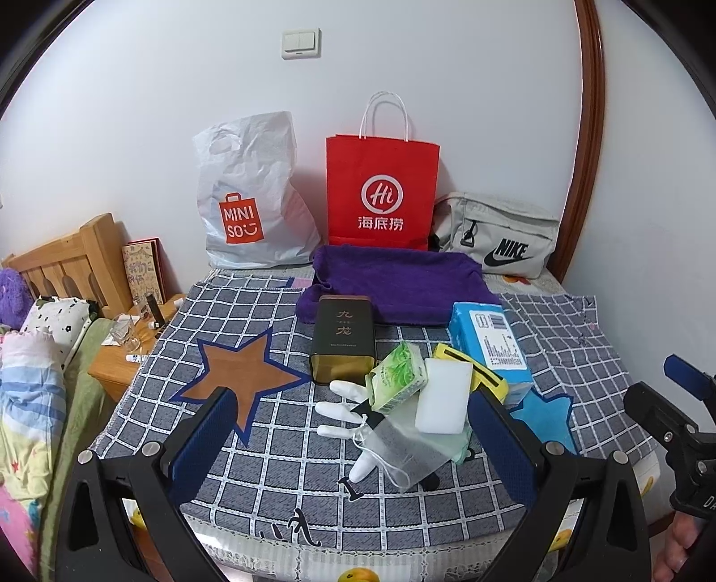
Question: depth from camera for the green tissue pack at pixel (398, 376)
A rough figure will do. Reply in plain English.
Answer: The camera is 0.28 m from the green tissue pack at pixel (398, 376).

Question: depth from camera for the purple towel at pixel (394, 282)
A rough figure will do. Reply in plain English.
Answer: The camera is 0.55 m from the purple towel at pixel (394, 282).

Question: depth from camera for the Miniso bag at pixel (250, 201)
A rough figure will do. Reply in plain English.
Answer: The camera is 0.45 m from the Miniso bag at pixel (250, 201).

